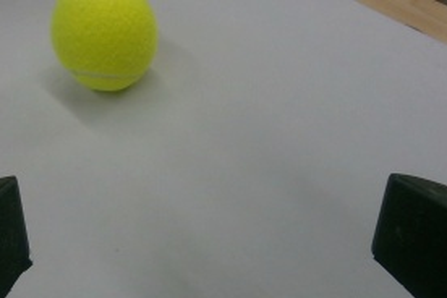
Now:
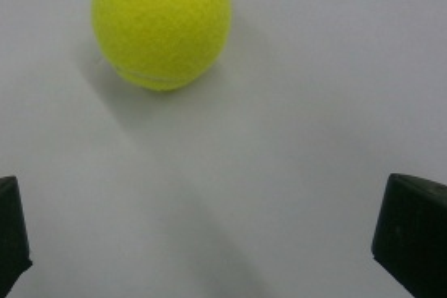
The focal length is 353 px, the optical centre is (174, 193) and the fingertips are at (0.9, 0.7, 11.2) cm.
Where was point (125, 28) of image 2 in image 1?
[77, 35]
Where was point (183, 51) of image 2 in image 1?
[123, 49]
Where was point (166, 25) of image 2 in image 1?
[107, 29]
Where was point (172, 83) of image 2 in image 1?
[118, 80]
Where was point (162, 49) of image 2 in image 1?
[107, 48]
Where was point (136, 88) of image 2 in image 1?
[91, 92]
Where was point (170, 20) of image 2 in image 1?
[110, 25]
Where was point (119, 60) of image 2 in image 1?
[75, 63]
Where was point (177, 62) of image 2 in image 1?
[119, 58]
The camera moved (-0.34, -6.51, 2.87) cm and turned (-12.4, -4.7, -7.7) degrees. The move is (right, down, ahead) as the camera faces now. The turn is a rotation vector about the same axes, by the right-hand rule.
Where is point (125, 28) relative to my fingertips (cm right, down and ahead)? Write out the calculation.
Same point in image 1: (77, 35)
Lens distortion: small
With the camera's turn undone = (77, 35) rotated by (12.4, 4.7, 7.7) degrees = (126, -76)
Parallax in y = -76 - 28 = -104 px
Pixels from centre = -76 - 193 = -269 px
Depth = (focal length * move down - pixels from centre * move ahead) / parallax = (353 * (-6.51) - (-269) * 2.87) / (-104) = (-2298.03 - (-772.03)) / (-104) = -1526 / (-104) = 14.7 cm
Right of the camera = (x - centre x) * depth / focal length = (125 - 174) * 14.7 / 353 = -2.0 cm
Down from the camera = (y - centre y) * depth / focal length = (28 - 193) * 14.7 / 353 = -6.9 cm
Offset = (right, down, depth) - fingertips = (-2.0, -6.9, 14.7) - (0.9, 0.7, 11.2) = (-2.9, -7.6, 3.5) cm
Would the fingertips close on that exact spot? no
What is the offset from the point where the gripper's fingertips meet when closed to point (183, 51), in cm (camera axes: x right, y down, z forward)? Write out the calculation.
Same point in image 1: (123, 49)
Lens distortion: small
With the camera's turn undone = (123, 49) rotated by (12.4, 4.7, 7.7) degrees = (175, -53)
Parallax in y = -53 - 51 = -104 px
Pixels from centre = -53 - 193 = -246 px
Depth = (focal length * move down - pixels from centre * move ahead) / parallax = (353 * (-6.51) - (-246) * 2.87) / (-104) = (-2298.03 - (-706.02)) / (-104) = -1592.01 / (-104) = 15.3 cm
Right of the camera = (x - centre x) * depth / focal length = (183 - 174) * 15.3 / 353 = 0.4 cm
Down from the camera = (y - centre y) * depth / focal length = (51 - 193) * 15.3 / 353 = -6.2 cm
Offset = (right, down, depth) - fingertips = (0.4, -6.2, 15.3) - (0.9, 0.7, 11.2) = (-0.5, -6.9, 4.1) cm
Would the fingertips close on that exact spot? no
